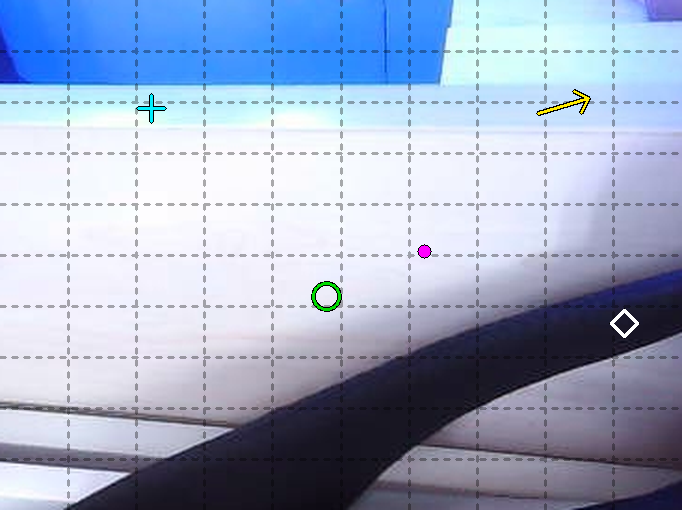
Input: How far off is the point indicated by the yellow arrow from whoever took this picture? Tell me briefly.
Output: Estimated at 26.7 centimeters.
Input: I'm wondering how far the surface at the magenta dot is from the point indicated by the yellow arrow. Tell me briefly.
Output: I get 7.2 centimeters.
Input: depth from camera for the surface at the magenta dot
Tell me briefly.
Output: It's about 29.9 centimeters away.
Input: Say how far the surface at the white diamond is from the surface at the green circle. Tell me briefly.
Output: About 10.5 centimeters, straight-line.
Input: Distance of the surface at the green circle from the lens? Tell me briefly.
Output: Somewhere near 32.1 centimeters.
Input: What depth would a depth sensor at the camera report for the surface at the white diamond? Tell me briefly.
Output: Depth: 28.1 centimeters.
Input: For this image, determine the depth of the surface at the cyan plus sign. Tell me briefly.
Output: Depth: 28.4 centimeters.
